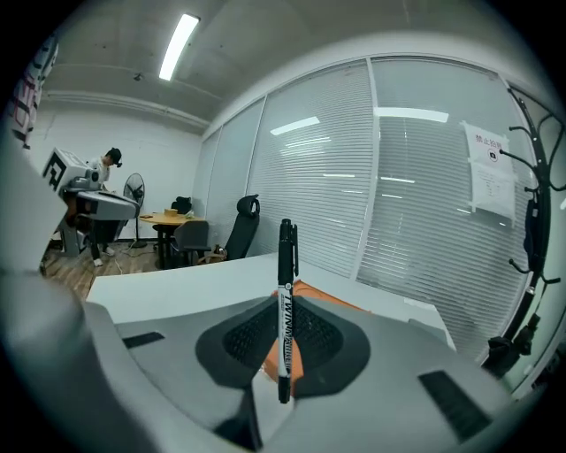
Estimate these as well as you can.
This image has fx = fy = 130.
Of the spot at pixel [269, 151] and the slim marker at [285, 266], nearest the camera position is the slim marker at [285, 266].
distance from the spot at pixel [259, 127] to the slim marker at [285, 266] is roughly one hundred fifty-eight centimetres
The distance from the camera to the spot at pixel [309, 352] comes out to seven centimetres.
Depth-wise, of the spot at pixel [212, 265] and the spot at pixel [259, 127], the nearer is the spot at pixel [212, 265].
